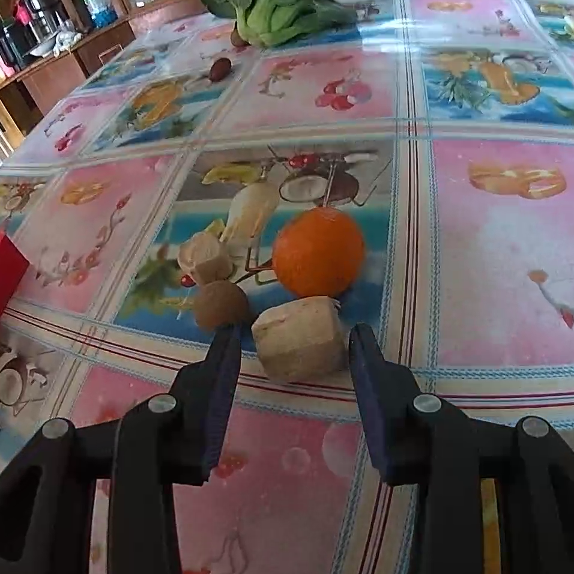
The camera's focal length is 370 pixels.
Question: Compute the norm of the vector from the brown fruit located at (x=220, y=71) to the orange located at (x=320, y=250).
Answer: Approx. 0.259 m.

Question: Tell me which of the brown fruit located at (x=220, y=71) and the beige chunk located at (x=299, y=339) sits nearer to the lens.
Answer: The beige chunk.

Question: How broad is the beige chunk located at (x=299, y=339)?
Answer: Approx. 0.028 m.

